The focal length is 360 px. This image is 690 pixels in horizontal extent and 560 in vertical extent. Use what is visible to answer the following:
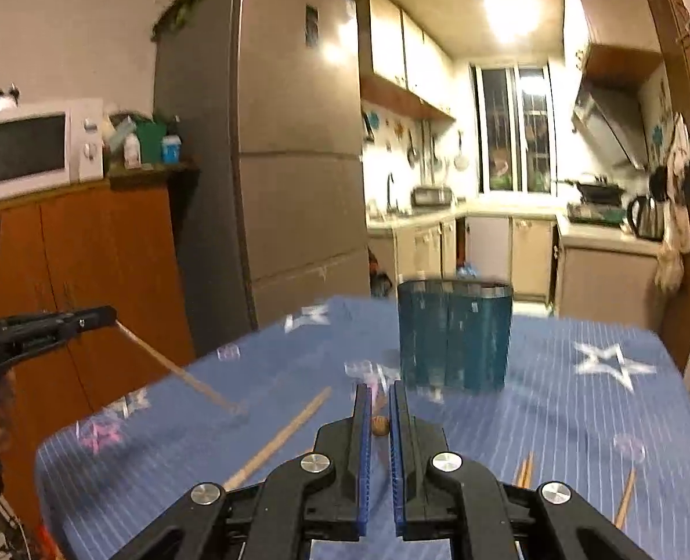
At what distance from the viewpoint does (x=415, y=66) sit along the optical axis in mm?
2177

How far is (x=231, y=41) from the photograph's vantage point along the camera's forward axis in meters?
0.805

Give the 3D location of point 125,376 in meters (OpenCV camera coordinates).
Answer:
(-0.640, 0.265, 0.863)

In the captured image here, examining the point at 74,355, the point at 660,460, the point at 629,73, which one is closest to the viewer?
the point at 660,460

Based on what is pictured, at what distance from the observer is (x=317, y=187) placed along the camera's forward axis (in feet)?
3.627

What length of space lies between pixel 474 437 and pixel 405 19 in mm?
2623

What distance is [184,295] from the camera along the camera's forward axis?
47.97 inches

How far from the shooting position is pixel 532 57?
2.576m

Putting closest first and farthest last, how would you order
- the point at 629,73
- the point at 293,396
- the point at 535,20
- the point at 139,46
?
the point at 293,396 → the point at 139,46 → the point at 629,73 → the point at 535,20

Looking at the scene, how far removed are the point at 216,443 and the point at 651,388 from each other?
579 millimetres

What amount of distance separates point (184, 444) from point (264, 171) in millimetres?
752

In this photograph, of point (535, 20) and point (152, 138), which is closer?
point (152, 138)

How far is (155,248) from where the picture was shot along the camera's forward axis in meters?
0.943

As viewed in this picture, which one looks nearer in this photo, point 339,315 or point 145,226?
point 339,315

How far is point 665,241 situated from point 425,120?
2.674 metres

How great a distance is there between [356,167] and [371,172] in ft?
4.430

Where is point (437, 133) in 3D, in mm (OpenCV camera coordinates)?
(874, -1437, 3195)

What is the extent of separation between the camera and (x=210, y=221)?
1008 mm

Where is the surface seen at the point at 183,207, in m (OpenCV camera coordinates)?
(-0.548, -0.248, 1.104)

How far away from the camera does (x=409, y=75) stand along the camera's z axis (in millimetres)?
2097

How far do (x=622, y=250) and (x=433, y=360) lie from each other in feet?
4.149

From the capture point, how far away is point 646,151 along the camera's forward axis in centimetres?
138.2

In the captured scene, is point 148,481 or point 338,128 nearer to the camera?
point 148,481
